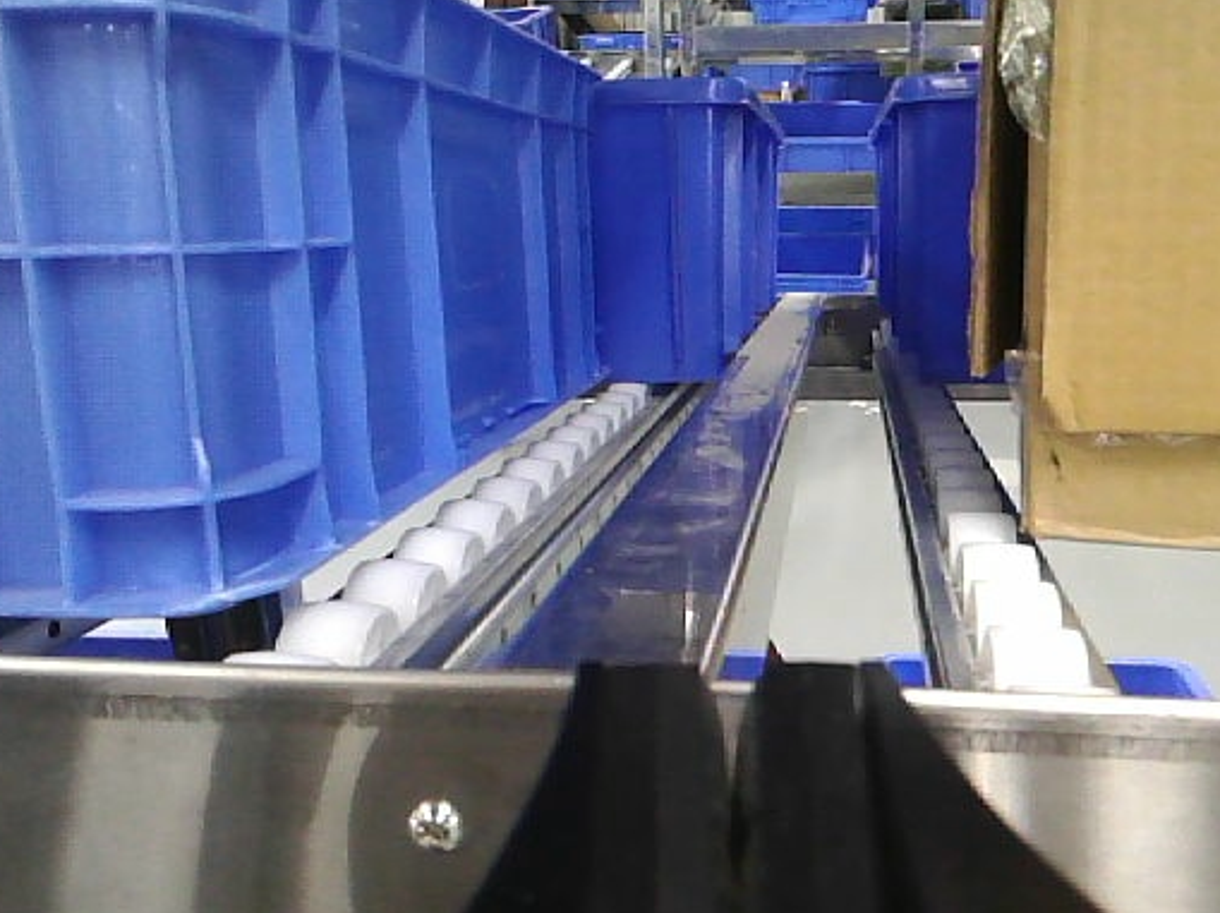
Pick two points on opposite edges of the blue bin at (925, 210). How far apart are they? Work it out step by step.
Physical span ≈ 16.5 cm
Endpoints: (925, 75), (925, 375)
Apparent span = 375 − 75 = 300 px
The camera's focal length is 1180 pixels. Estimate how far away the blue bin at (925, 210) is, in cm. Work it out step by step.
Distance from the camera = focal length × physical span / apparent span = 1180 × 16.5 / 300 = 64.9 cm
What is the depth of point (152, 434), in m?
0.266
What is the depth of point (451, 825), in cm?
21.6
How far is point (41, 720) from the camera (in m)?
0.212
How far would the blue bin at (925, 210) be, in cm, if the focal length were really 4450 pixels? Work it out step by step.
Distance from the camera = focal length × physical span / apparent span = 4450 × 16.5 / 300 = 244.8 cm
